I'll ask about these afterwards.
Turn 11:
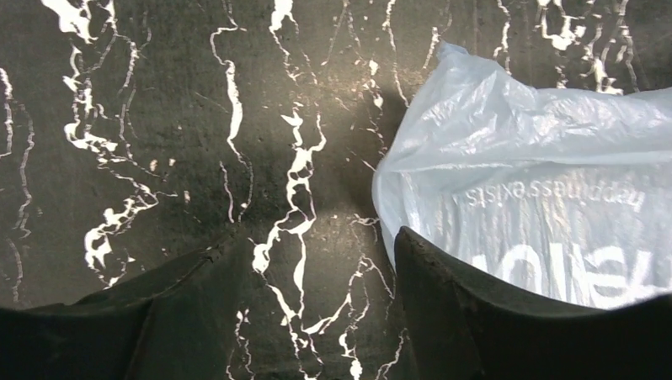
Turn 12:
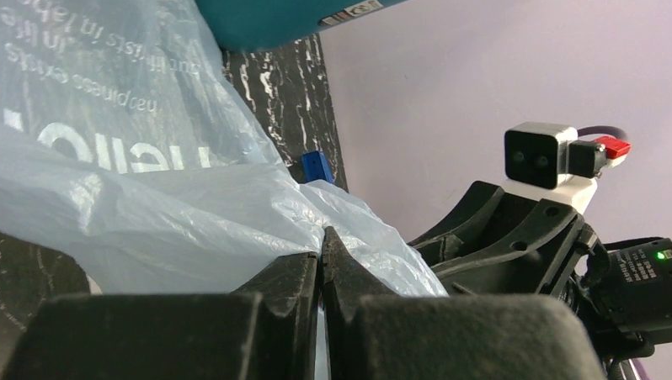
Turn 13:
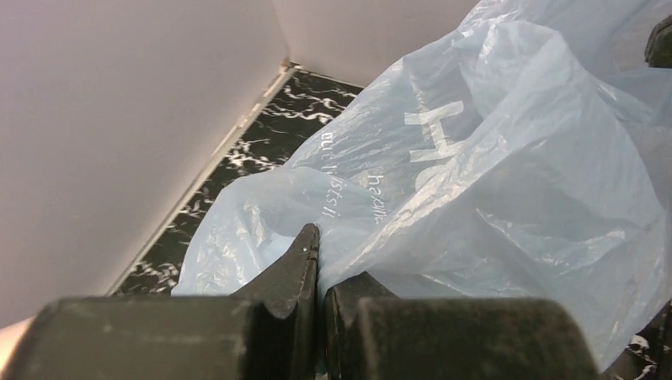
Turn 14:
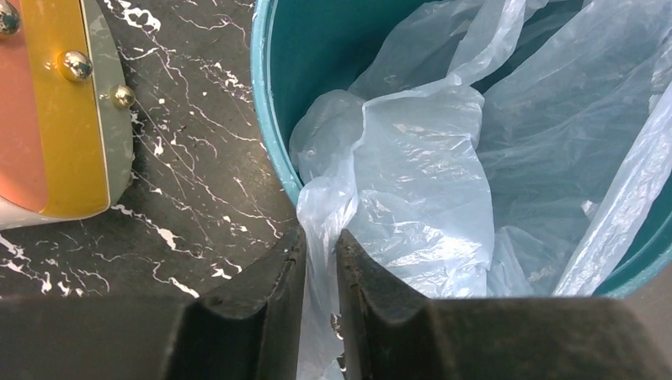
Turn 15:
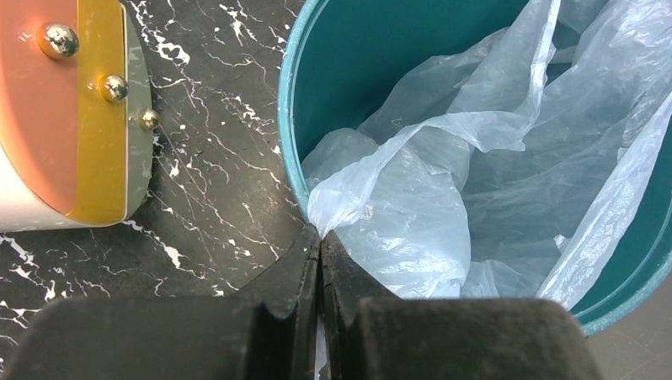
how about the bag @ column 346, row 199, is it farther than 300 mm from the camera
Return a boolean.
False

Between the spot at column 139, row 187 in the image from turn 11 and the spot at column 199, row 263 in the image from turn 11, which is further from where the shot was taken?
The spot at column 139, row 187 in the image from turn 11

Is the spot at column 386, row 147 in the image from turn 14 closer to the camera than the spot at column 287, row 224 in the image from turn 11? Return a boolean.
True

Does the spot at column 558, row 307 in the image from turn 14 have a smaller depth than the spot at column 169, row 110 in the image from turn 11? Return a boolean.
True

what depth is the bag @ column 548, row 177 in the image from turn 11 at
Roughly 218 mm

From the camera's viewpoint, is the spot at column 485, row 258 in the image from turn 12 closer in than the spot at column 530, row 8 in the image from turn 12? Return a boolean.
True

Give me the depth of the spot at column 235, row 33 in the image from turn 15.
Roughly 466 mm

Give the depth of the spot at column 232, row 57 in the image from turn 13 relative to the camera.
Roughly 692 mm

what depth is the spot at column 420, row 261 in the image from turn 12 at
Roughly 156 mm

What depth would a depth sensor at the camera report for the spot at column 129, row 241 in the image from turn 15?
Roughly 412 mm

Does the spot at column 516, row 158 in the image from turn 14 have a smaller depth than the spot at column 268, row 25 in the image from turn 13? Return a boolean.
True

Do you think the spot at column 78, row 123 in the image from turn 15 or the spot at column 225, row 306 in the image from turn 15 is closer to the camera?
The spot at column 225, row 306 in the image from turn 15

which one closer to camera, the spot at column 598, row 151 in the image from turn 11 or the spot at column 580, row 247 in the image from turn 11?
The spot at column 598, row 151 in the image from turn 11

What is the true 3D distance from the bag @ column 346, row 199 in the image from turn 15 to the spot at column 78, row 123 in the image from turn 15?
Roughly 225 mm

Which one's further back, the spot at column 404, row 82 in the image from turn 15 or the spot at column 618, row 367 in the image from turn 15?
The spot at column 618, row 367 in the image from turn 15

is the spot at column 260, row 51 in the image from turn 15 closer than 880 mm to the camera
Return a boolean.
True

